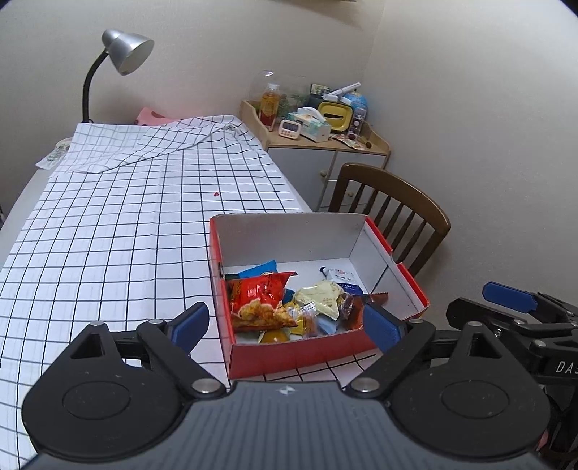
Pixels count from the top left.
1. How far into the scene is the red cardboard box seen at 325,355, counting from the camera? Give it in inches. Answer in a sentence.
In camera coordinates, the red cardboard box seen at 325,355 has a depth of 13.1 inches.
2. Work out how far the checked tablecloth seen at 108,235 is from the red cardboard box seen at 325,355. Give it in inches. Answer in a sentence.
The distance from the checked tablecloth seen at 108,235 to the red cardboard box seen at 325,355 is 17.6 inches.
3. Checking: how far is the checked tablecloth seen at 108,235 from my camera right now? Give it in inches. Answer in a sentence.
The depth at the checked tablecloth seen at 108,235 is 17.6 inches.
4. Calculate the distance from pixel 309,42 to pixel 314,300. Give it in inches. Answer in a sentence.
From pixel 309,42 to pixel 314,300 it is 43.8 inches.
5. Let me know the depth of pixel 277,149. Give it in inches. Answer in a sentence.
The distance from the camera to pixel 277,149 is 35.0 inches.
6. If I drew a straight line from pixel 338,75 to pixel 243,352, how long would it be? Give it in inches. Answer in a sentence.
Measured in 3D, the distance from pixel 338,75 to pixel 243,352 is 50.1 inches.
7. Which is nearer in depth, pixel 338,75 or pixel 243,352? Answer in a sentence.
For pixel 338,75 versus pixel 243,352, closer to the camera is pixel 243,352.
